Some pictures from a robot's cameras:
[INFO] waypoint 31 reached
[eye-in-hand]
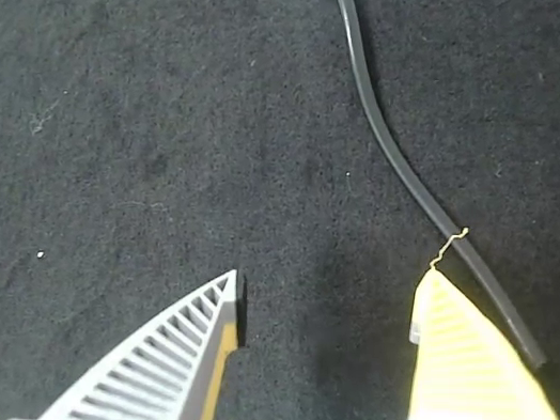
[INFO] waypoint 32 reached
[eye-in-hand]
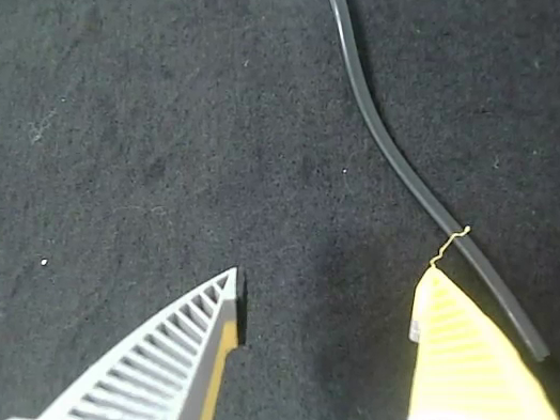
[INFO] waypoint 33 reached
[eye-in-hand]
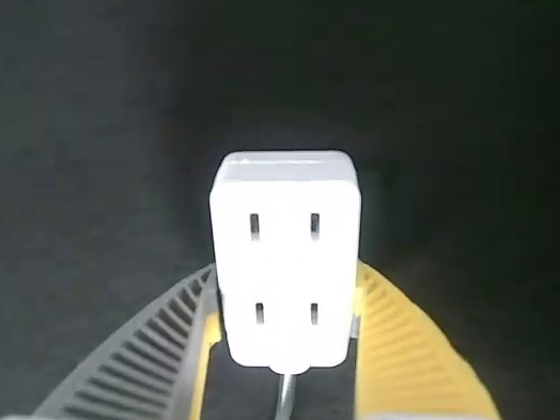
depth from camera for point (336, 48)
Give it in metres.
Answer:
0.125 m
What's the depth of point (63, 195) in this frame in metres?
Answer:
0.144 m
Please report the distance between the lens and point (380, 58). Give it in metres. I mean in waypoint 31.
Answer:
0.163 m
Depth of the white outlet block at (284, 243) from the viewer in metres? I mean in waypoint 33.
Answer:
0.113 m
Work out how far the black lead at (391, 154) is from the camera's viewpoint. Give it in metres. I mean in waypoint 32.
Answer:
0.152 m
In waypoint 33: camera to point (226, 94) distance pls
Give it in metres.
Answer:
0.131 m
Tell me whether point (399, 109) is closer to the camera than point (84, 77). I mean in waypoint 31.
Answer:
Yes
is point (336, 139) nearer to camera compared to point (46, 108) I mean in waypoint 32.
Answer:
Yes
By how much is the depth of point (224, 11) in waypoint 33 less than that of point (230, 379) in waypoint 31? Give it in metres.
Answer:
0.033 m
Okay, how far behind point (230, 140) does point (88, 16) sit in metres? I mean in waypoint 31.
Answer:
0.028 m
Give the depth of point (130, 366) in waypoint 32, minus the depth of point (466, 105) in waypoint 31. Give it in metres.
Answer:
-0.058 m
